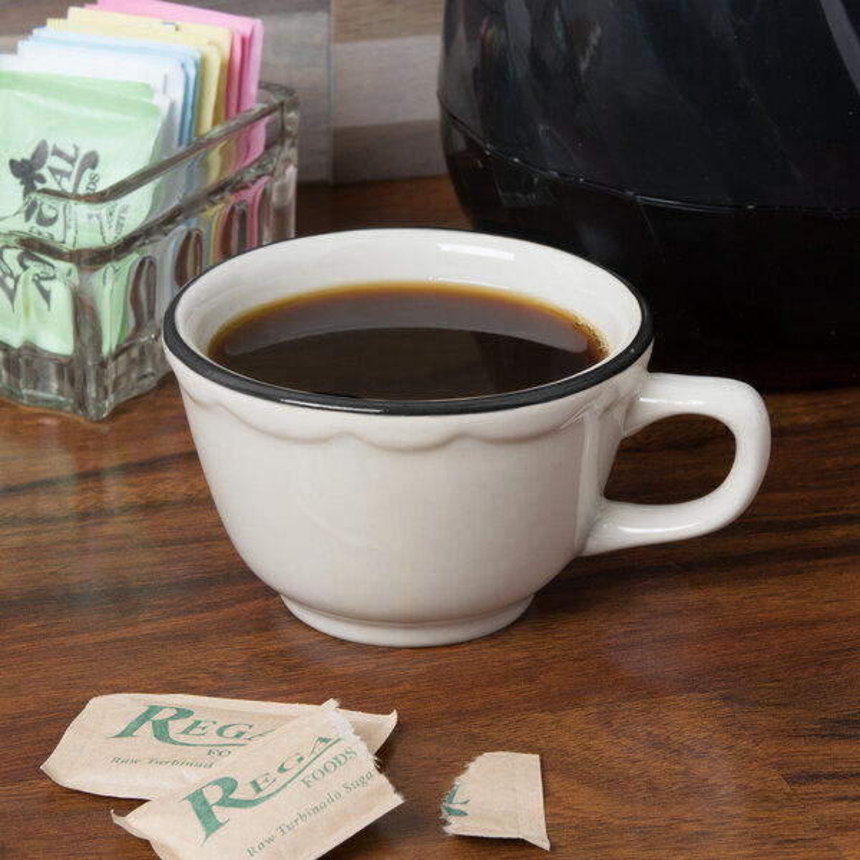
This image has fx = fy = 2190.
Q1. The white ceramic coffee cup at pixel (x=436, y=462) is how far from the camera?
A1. 0.406 m

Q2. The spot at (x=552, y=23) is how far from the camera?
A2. 0.494 m

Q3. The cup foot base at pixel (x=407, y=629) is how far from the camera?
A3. 0.436 m

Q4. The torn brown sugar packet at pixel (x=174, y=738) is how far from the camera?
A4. 0.404 m

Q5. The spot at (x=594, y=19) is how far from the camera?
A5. 0.484 m

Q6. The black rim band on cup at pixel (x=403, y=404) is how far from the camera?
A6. 0.400 m

